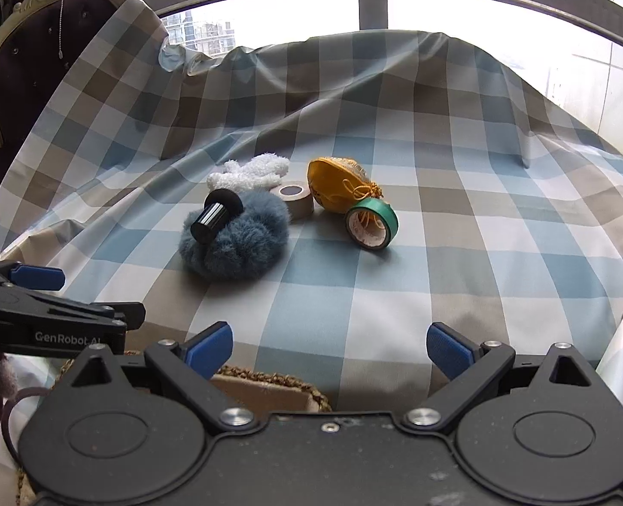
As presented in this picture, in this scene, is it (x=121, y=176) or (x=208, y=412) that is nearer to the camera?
(x=208, y=412)

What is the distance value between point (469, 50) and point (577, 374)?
0.624 meters

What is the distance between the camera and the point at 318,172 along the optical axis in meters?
0.303

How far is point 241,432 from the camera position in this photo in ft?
0.188

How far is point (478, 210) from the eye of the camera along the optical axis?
0.331 m

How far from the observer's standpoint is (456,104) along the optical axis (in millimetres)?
466

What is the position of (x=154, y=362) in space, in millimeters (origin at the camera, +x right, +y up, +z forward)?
(-48, -33, 85)

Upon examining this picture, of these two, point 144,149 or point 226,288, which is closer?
point 226,288

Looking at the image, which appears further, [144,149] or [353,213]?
[144,149]

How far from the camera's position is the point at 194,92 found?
544 mm

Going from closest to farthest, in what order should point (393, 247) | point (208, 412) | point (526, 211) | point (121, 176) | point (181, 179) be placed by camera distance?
point (208, 412) < point (393, 247) < point (526, 211) < point (181, 179) < point (121, 176)

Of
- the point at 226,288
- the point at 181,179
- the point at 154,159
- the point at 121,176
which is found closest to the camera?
the point at 226,288

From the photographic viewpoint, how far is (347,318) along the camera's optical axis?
9.26 inches

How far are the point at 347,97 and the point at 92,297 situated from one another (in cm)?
45.5

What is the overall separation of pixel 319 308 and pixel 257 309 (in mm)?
49

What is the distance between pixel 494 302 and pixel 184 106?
0.611m

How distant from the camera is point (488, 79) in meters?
0.462

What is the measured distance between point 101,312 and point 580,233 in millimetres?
443

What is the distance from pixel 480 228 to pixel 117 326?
32.6cm

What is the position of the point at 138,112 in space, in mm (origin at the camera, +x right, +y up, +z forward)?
(-370, 292, 560)

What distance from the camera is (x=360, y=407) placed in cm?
20.2

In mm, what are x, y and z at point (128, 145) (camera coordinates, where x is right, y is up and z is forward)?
(-380, 217, 557)

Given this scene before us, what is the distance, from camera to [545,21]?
0.542 m
